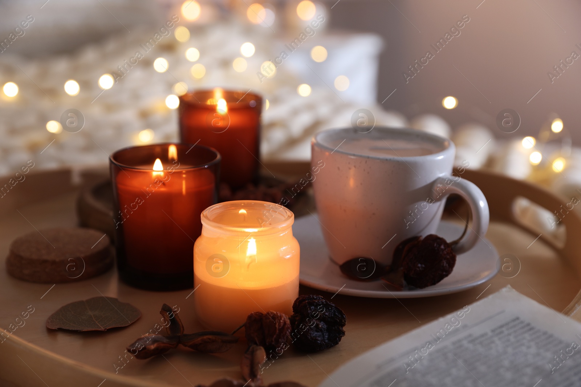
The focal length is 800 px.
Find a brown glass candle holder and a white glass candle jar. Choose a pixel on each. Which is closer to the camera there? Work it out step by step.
Brown glass candle holder: at (160, 211), depth ≈ 54.1 cm
White glass candle jar: at (244, 263), depth ≈ 48.8 cm
Compare the depths: 48.8 < 54.1
Answer: white glass candle jar
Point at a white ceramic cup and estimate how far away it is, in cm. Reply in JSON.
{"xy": [386, 193], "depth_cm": 54.0}
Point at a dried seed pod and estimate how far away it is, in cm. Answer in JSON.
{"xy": [208, 341], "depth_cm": 48.0}
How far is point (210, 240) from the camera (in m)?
0.49
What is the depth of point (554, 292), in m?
0.58
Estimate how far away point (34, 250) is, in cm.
58.0
